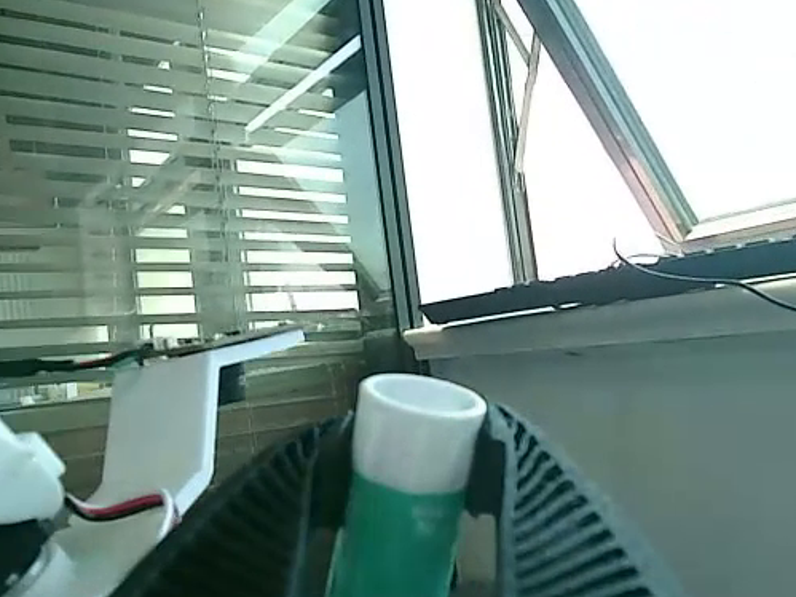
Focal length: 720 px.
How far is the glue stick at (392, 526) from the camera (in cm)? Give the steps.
Actual size ≈ 2.0 cm
Edges: (345, 518), (459, 538)
Apparent size = sqrt((459 - 345)^2 + (538 - 518)^2) = 116 px
Distance from the camera = focal length * actual size / apparent size = 720 * 2.0 / 116 = 12.4 cm
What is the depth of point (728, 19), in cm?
83.6
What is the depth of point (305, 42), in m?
0.78
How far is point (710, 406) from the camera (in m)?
0.49
